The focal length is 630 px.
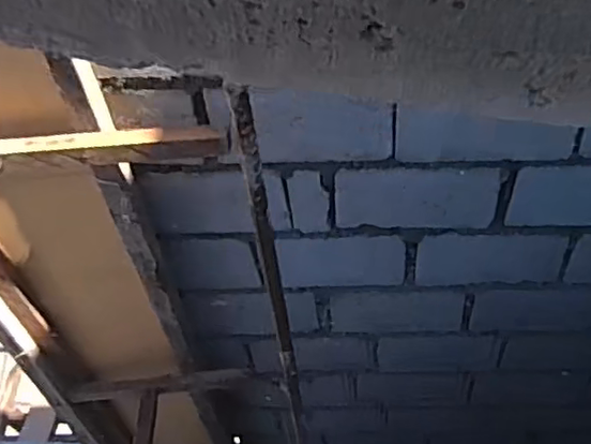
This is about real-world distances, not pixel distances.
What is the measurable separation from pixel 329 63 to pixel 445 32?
0.044 metres

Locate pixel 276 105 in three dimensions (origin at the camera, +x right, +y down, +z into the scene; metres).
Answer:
(-0.032, -0.240, 1.380)

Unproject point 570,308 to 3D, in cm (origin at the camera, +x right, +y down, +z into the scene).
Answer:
(80.7, 25.1, 175.4)

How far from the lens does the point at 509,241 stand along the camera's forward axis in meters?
1.592

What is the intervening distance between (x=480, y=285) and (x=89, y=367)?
1167 mm

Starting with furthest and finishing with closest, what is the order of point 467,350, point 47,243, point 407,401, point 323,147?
point 407,401 > point 467,350 > point 47,243 > point 323,147

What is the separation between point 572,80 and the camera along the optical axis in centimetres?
24.1

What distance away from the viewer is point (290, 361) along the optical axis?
2023 millimetres

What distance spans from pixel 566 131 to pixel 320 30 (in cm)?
126.5

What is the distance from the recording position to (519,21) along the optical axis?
0.216 m

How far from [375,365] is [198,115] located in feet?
3.425

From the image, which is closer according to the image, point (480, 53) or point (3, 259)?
point (480, 53)

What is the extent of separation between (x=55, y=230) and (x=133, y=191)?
30.5 centimetres

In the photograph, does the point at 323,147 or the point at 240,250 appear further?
the point at 240,250

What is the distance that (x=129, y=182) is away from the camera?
4.550 feet

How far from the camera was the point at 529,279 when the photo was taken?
166.4 cm

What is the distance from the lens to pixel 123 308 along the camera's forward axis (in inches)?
70.87

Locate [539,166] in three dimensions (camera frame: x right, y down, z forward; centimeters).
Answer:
(56.6, -12.7, 142.5)

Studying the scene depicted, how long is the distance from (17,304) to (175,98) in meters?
0.689

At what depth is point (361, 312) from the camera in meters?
1.837

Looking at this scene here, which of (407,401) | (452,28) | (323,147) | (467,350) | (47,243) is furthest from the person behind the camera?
(407,401)

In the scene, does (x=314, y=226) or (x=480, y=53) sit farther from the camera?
(x=314, y=226)

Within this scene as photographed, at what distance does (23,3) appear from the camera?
0.228m
